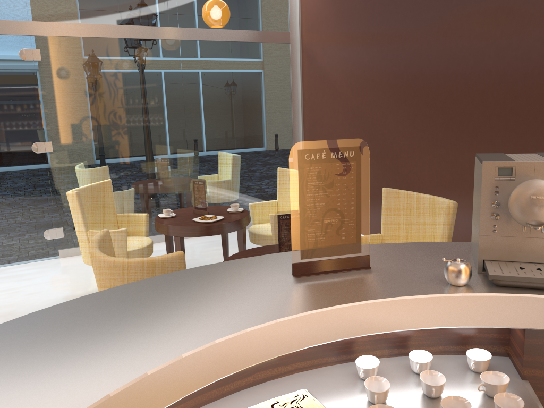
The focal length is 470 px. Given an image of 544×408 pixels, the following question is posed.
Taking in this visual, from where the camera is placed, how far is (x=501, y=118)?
11.7 ft

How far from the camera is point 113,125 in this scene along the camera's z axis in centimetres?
559

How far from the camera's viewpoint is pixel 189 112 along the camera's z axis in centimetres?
596

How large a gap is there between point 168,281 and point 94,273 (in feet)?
3.17

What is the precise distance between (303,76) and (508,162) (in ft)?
17.7

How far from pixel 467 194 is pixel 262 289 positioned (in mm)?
3175

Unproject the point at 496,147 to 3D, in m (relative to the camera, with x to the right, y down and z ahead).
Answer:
(1.74, -0.44, 3.66)

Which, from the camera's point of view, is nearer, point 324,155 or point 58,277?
point 324,155

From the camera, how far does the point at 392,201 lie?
3461mm

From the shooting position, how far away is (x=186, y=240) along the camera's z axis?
6.09 meters

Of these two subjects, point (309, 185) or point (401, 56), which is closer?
point (309, 185)

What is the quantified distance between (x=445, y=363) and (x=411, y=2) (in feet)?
12.9

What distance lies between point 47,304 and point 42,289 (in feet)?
1.47

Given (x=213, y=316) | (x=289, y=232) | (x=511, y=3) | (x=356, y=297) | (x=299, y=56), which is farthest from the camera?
(x=299, y=56)

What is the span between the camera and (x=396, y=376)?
4.59 feet

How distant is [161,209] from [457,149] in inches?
142

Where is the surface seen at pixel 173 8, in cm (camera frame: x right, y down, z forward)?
(-119, -236, 568)

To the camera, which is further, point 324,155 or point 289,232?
point 289,232

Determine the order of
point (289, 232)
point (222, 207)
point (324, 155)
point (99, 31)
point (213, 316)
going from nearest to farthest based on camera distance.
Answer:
point (213, 316) → point (324, 155) → point (289, 232) → point (222, 207) → point (99, 31)

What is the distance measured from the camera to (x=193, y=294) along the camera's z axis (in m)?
1.35

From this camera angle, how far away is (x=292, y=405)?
127 cm

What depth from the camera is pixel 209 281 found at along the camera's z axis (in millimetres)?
1445

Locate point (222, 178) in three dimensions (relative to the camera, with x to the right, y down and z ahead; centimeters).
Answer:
(-66, -34, 631)
